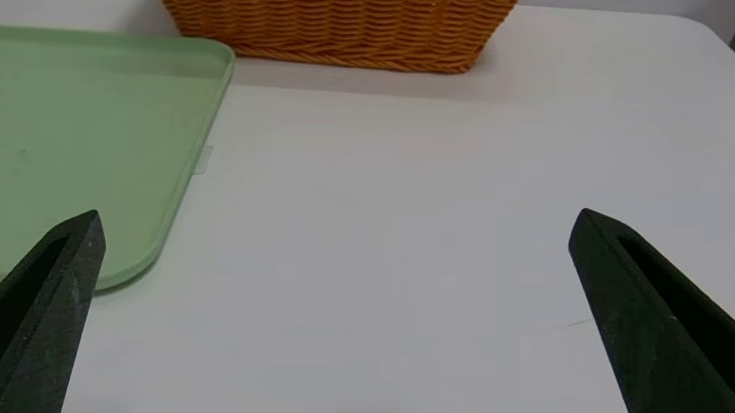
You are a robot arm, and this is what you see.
**Question:** how far away is the spot at (x=638, y=86) from the camera in this shot
No need to be exact.
**Answer:** 50 cm

**Question:** For the spot at (x=71, y=174) and the spot at (x=69, y=79), whose distance to the camera is larger?
**Answer:** the spot at (x=69, y=79)

**Question:** Say the depth of the spot at (x=151, y=169). No need to be exact.
**Answer:** 34 cm

